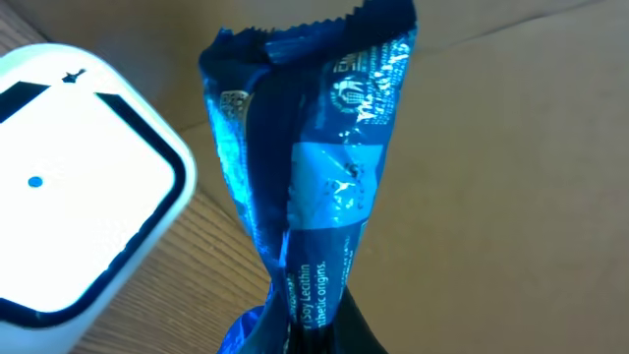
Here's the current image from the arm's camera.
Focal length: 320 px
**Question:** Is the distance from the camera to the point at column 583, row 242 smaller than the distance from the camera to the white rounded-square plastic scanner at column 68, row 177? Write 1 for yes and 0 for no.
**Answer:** 0

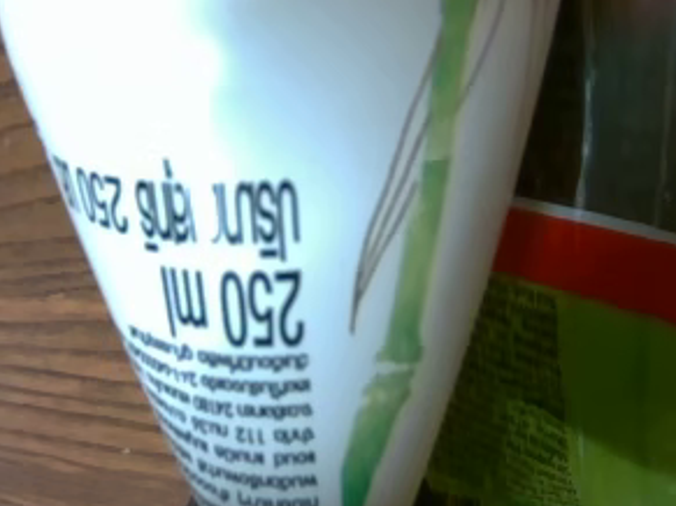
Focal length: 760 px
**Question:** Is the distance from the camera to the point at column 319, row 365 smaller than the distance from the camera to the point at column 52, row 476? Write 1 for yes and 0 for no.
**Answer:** 1

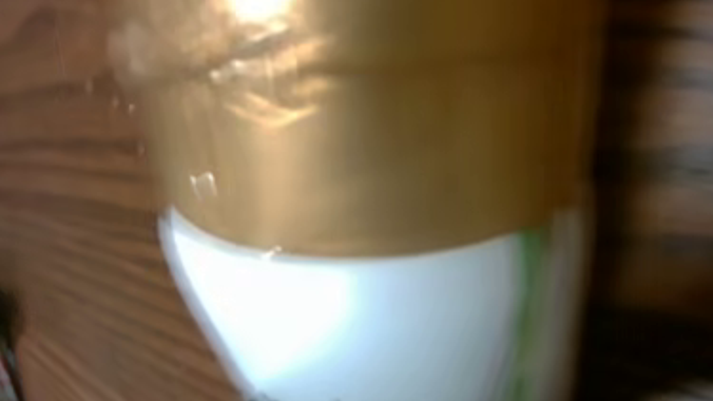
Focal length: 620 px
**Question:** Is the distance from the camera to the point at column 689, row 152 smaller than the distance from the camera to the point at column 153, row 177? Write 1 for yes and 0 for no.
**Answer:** 1

